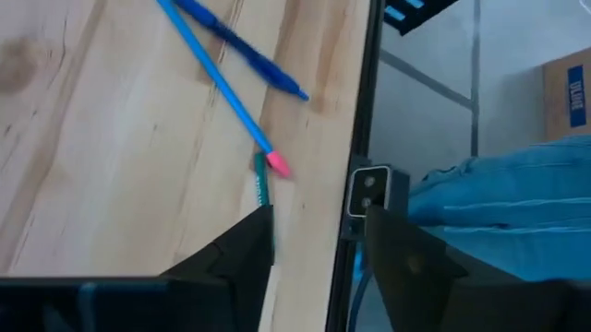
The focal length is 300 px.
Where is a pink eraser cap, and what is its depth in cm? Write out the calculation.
Location: (278, 162)
Opposite edges: (268, 153), (289, 175)
Apparent size = √((289 − 268)² + (175 − 153)²) = 30 px
Actual size ≈ 2.6 cm
Depth = focal length × actual size ÷ apparent size = 300 × 2.6 ÷ 30 = 26.0 cm
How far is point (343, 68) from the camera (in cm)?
29.9
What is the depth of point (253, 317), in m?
0.073
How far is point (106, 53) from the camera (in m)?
0.202
